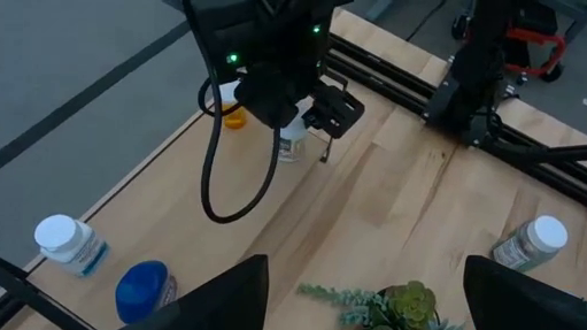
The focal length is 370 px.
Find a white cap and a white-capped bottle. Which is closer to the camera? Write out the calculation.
White cap: pixel (546, 230), depth: about 52.1 cm
White-capped bottle: pixel (74, 246), depth: about 40.5 cm
Compare the depths: 40.5 < 52.1
Closer: white-capped bottle
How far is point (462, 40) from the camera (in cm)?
215.2
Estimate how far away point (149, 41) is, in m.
1.801
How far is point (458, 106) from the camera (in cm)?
68.9
